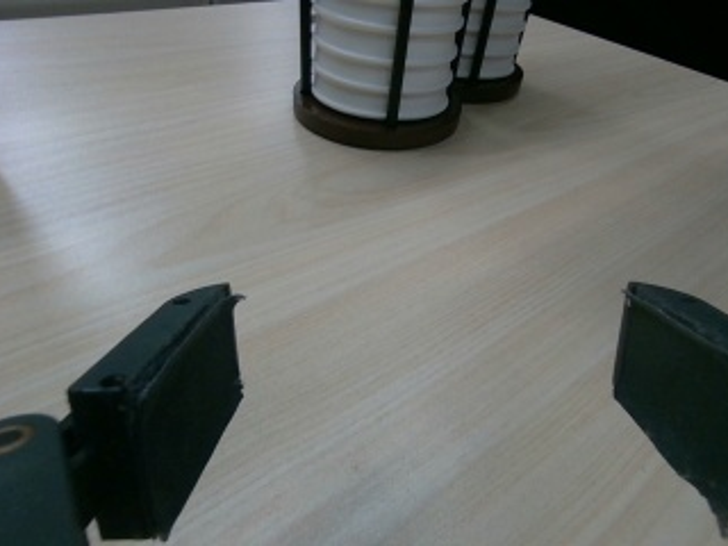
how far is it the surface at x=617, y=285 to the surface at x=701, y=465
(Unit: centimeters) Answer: about 15.0 centimetres
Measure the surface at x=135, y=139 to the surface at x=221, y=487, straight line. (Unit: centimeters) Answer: about 20.8 centimetres
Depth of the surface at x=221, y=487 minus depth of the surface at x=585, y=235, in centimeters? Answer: about -10.0 centimetres
